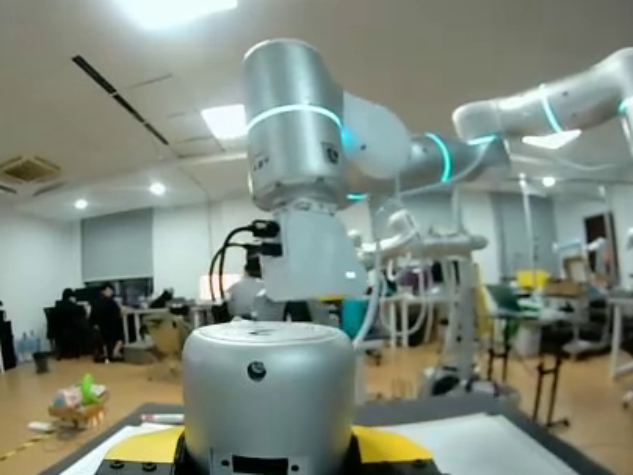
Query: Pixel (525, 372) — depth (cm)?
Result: Roughly 258 centimetres from the viewpoint.
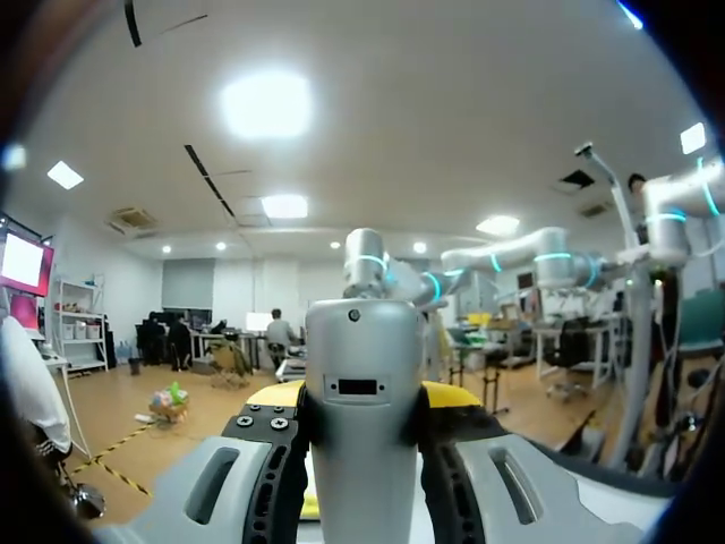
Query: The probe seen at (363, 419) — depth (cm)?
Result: Roughly 8 centimetres from the viewpoint.
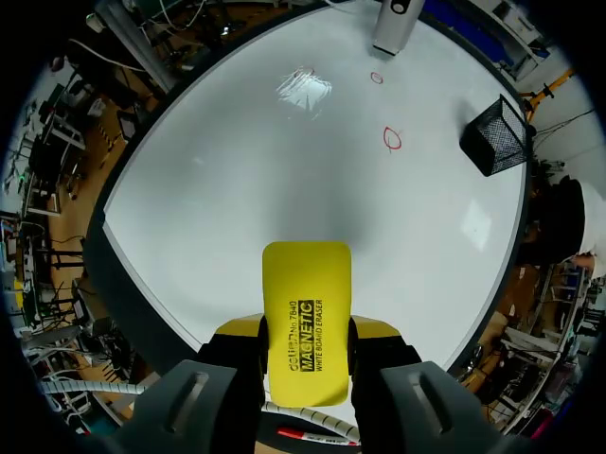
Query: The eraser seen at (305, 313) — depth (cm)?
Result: Roughly 9 centimetres from the viewpoint.
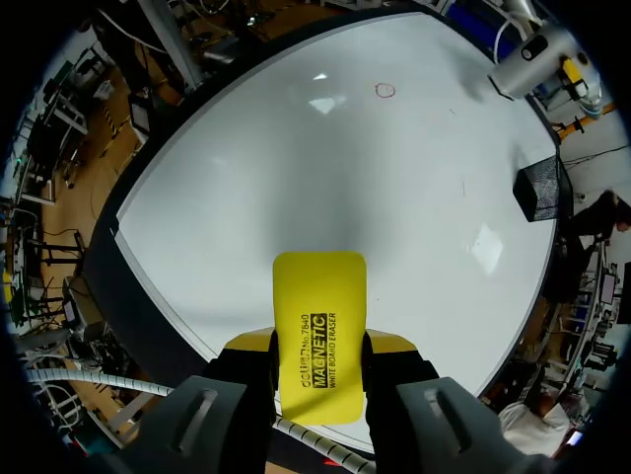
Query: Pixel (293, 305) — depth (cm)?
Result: Roughly 9 centimetres from the viewpoint.
